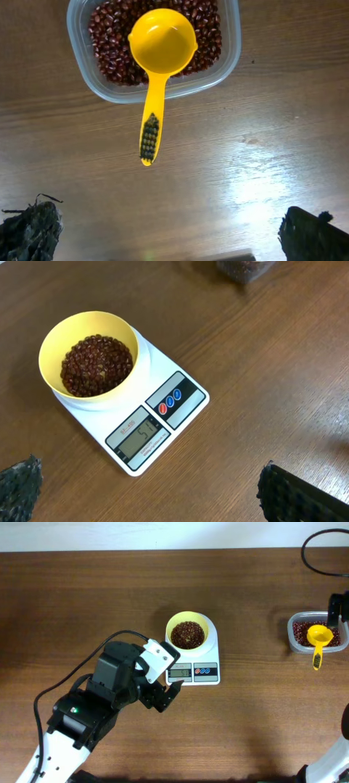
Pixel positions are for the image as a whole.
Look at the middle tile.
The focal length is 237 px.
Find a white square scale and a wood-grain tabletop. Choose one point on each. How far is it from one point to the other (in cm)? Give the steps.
White square scale: pixel (152, 362), depth ≈ 34.1 cm
Wood-grain tabletop: pixel (284, 369), depth ≈ 36.0 cm
Difference across the image ≈ 20.2 cm
Depth difference = 36.0 − 34.1 = 1.9 cm
Total distance = √(difference across the image² + depth difference²) = √(20.2² + 1.9²) = 20.3 cm
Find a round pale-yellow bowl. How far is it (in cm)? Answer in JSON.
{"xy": [51, 341], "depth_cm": 29.5}
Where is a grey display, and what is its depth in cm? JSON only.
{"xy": [138, 438], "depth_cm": 30.5}
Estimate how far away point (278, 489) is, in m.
0.09
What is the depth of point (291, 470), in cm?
30.3
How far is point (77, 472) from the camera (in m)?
0.31
